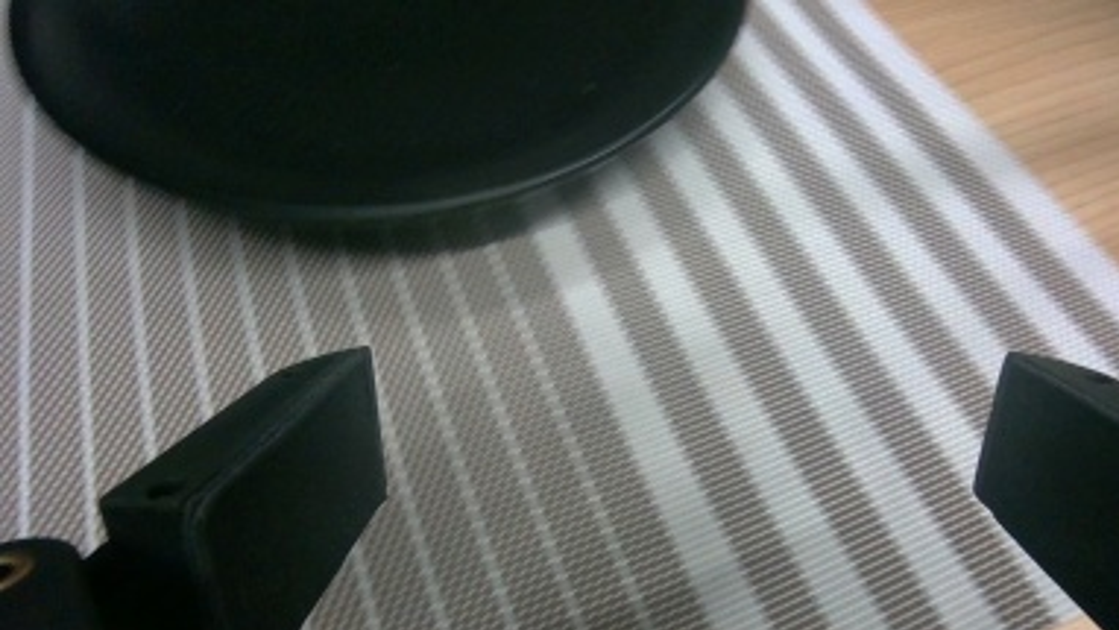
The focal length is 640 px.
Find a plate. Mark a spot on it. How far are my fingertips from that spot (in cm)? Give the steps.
Where the fingertips would meet: at (675, 394), depth ~ 11.4 cm
Plate: at (364, 101), depth ~ 18.9 cm
Forward = object depth - fingertip depth = 18.9 - 11.4 = 7.5 cm
Right of the fingertips ~ -8.6 cm
Down from the fingertips ~ -8.3 cm
Total distance = sqrt(forward**2 + right**2 + down**2) = sqrt(7.5**2 + (-8.6)**2 + (-8.3)**2) = 14.1 cm
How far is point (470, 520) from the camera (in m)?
0.14
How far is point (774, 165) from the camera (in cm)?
19.3
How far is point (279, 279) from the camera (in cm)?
16.7
